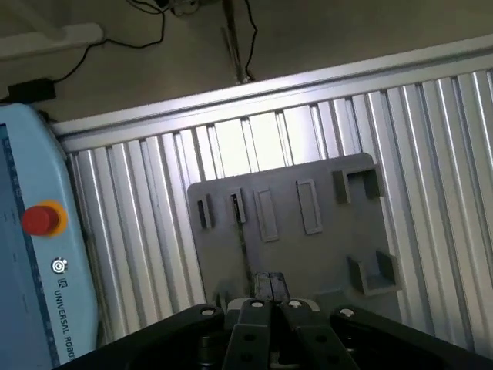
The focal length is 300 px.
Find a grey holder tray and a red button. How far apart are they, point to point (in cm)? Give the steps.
Grey holder tray: at (309, 219), depth ~ 32.6 cm
Red button: at (40, 219), depth ~ 28.9 cm
Difference across the image ~ 26.6 cm
Depth difference = 32.6 - 28.9 = 3.7 cm
Total distance = sqrt(difference across the image**2 + depth difference**2) = sqrt(26.6**2 + 3.7**2) = 26.9 cm
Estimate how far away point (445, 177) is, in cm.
33.7
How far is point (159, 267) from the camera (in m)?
0.345
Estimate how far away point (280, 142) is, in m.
0.342
